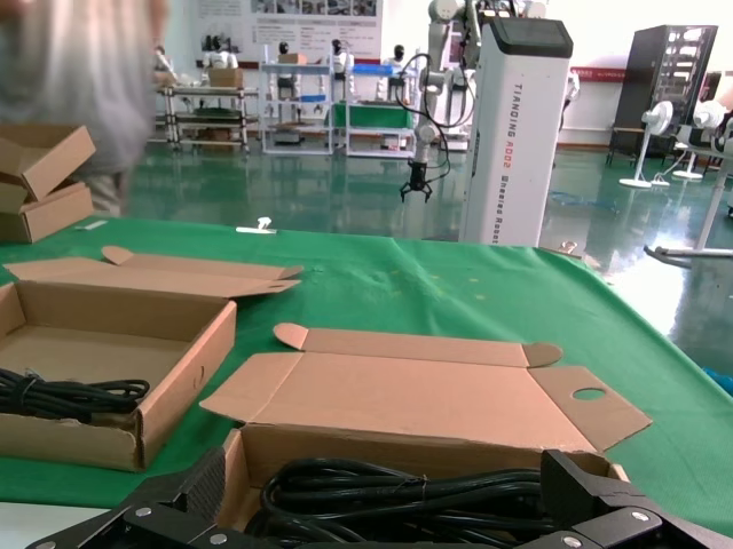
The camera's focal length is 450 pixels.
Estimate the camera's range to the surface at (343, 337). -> 544 millimetres
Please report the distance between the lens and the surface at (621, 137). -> 5222 millimetres
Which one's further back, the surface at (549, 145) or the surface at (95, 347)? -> the surface at (549, 145)
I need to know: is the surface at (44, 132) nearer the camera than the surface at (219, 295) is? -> no
